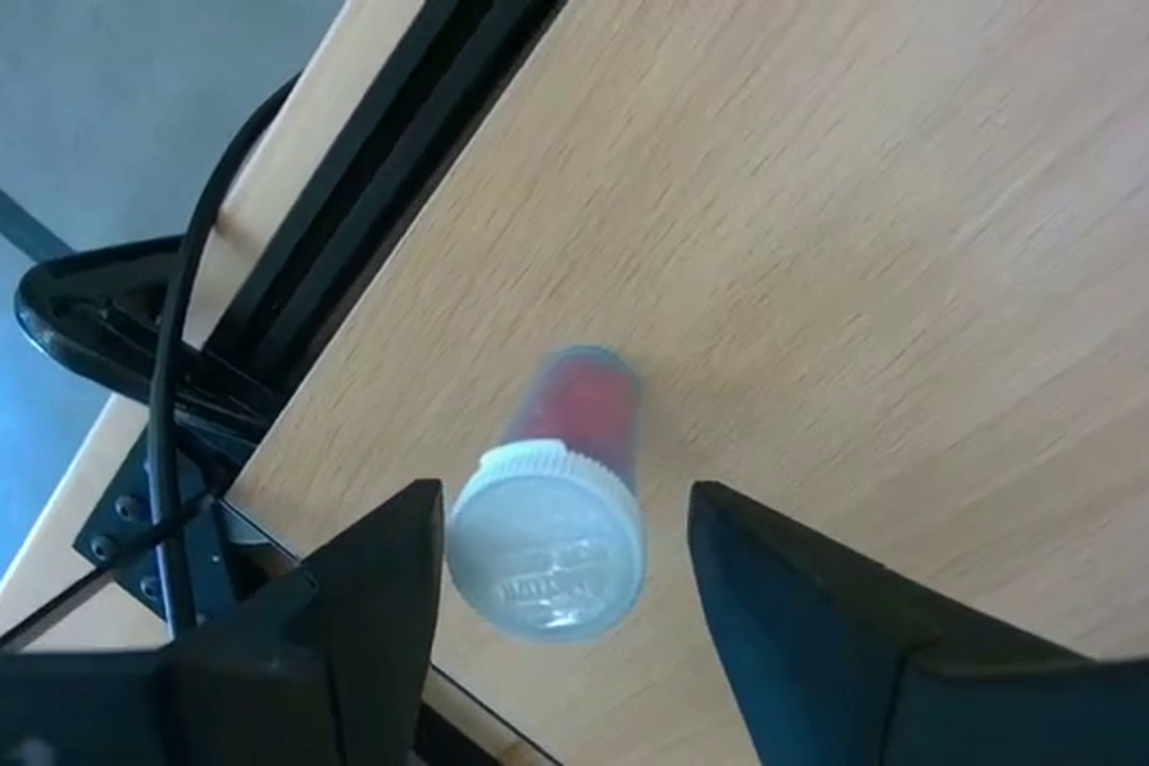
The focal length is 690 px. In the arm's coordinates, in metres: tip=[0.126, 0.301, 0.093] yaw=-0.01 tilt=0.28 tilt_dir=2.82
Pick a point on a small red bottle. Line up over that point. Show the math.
Small red bottle: at (552, 511)
Going straight down, the gripper lands at: (570, 509)
Offset right in the picture ≈ 0.001 m
Offset up in the picture ≈ 0.009 m
Picture right, in the arm's axes = (cos(yaw), sin(yaw)) = (cos(-0.01), sin(-0.01)) = (1.000, -0.010)
Picture up, in the arm's axes = (-sin(yaw), cos(yaw)) = (0.010, 1.000)
Move = offset right × picture right + offset up × picture up = 0.001 × (1.000, -0.010) + 0.009 × (0.010, 1.000) = (0.001, 0.009) m
Target = tip + move = (0.126, 0.301) + (0.001, 0.009) = (0.127, 0.310) m
Distance to move = √(0.001² + 0.009²) = 0.009 m
Already lined up (within 0.02 m)? 0.009 < 0.02, so yes
